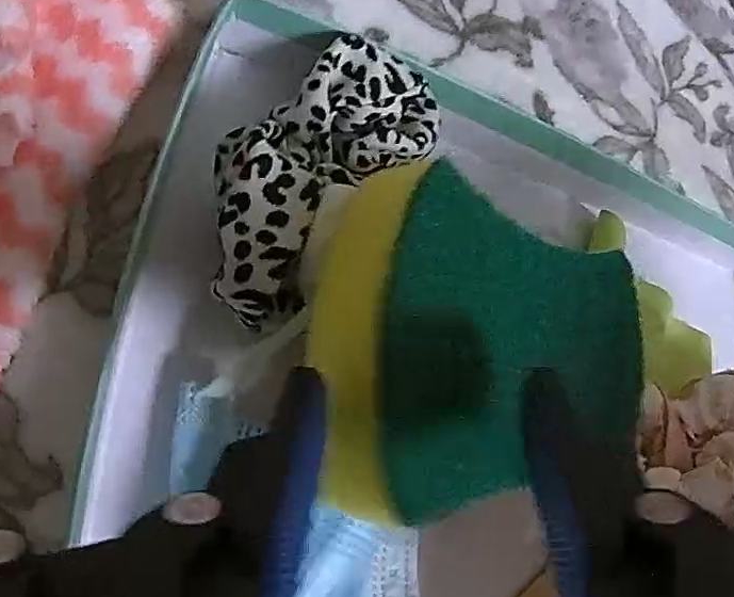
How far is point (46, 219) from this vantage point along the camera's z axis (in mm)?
154

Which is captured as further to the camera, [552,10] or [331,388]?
[552,10]

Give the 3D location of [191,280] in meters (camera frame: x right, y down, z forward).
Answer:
(-0.050, -0.004, 0.180)

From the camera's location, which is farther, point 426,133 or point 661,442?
point 661,442

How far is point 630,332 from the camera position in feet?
0.56

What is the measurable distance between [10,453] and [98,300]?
1.94 inches

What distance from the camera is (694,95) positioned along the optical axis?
31.8cm

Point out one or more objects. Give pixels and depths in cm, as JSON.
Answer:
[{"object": "sponge", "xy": [487, 340], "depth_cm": 13.2}]

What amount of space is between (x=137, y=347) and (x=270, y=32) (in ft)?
0.33

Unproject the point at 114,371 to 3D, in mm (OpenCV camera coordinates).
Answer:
(-67, 21, 166)

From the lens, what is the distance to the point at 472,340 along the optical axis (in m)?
0.13

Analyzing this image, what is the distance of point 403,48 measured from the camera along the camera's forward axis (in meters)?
0.23

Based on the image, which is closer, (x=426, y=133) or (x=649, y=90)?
(x=426, y=133)

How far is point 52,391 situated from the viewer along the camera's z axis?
0.16m

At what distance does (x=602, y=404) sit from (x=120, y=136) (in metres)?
0.15

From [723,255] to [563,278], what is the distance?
0.599 ft

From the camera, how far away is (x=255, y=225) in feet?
0.47

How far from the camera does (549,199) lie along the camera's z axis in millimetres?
246
